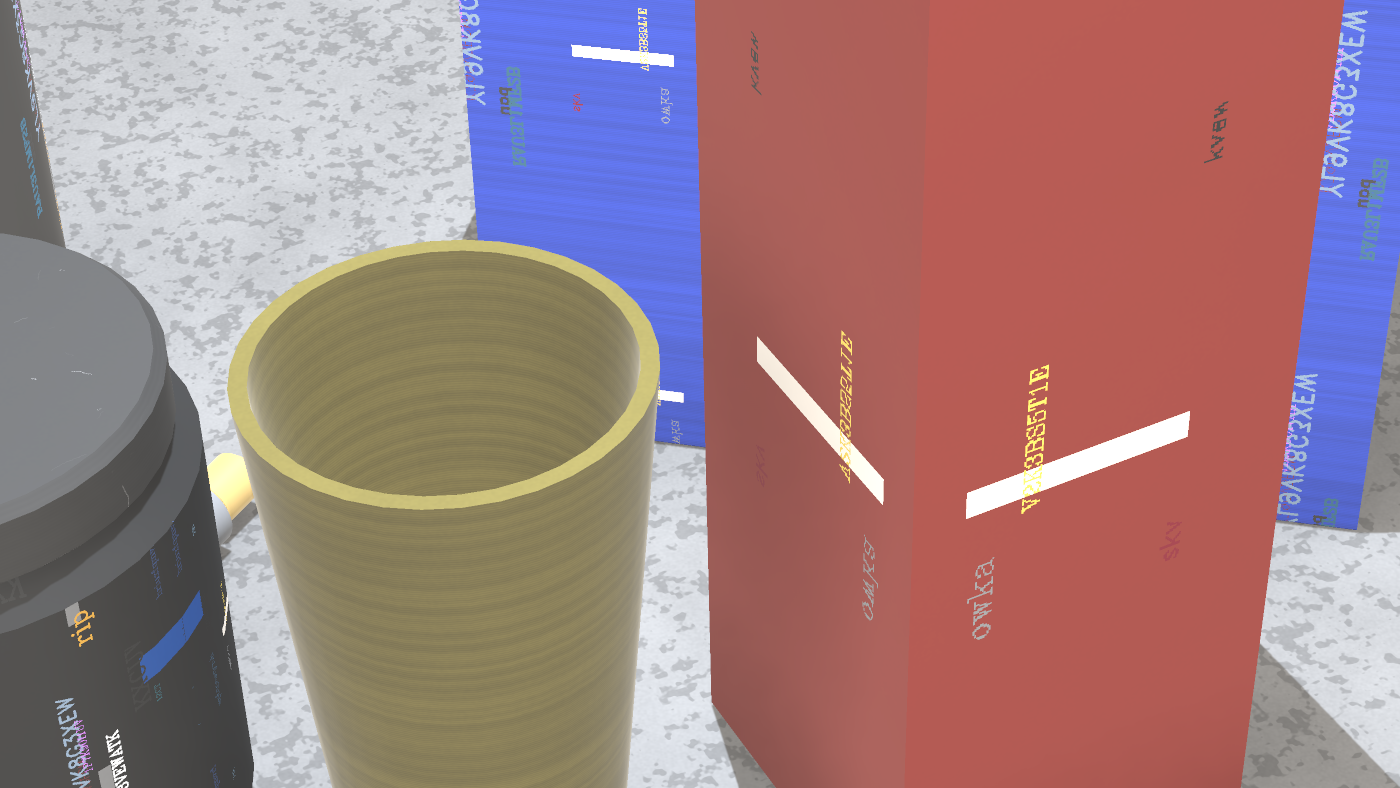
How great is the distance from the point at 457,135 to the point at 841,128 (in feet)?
0.954

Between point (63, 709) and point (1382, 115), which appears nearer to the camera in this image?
point (63, 709)

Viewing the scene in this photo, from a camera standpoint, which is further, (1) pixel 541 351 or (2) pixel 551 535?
(1) pixel 541 351

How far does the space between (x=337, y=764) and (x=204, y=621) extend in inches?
1.30

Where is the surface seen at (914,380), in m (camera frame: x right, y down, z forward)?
(0.031, -0.002, 0.446)

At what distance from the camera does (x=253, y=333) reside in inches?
18.90

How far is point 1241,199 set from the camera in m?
0.456

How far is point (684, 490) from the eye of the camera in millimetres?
620

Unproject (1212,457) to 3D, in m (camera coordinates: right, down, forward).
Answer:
(0.082, 0.010, 0.488)

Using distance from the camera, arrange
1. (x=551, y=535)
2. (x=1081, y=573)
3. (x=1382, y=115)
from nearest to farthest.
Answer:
(x=551, y=535) < (x=1081, y=573) < (x=1382, y=115)

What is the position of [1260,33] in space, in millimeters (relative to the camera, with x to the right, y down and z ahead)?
(80, -52, 438)

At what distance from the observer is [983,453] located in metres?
0.461

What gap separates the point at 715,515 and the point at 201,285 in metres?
0.184

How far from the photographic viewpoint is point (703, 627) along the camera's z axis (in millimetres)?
589

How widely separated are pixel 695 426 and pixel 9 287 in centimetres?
16.7

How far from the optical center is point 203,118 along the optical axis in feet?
2.391

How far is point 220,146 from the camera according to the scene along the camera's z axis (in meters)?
0.720

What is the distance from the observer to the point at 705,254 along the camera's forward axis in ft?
1.657

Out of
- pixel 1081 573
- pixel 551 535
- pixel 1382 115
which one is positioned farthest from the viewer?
pixel 1382 115

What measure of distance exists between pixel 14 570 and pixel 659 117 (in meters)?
0.167

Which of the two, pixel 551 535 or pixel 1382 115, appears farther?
pixel 1382 115

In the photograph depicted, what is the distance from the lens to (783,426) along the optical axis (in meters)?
0.497

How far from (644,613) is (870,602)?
0.112 meters
